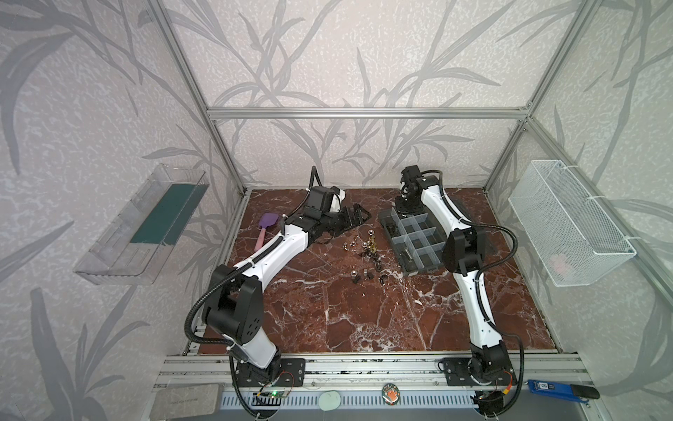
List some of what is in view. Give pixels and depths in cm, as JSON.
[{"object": "aluminium base rail", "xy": [307, 381], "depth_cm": 74.3}, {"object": "brass wing nut", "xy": [373, 246], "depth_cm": 102.4}, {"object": "white wire mesh basket", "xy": [572, 245], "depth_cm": 78.7}, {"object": "blue black handheld tool", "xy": [569, 392], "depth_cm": 68.8}]
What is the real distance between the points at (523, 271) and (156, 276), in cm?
120.4
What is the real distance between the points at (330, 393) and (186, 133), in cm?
93.8
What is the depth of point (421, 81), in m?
0.907
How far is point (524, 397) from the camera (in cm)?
71.9
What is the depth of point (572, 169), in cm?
77.5
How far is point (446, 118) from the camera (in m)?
1.023
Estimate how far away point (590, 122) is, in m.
0.748
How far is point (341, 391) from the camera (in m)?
0.731
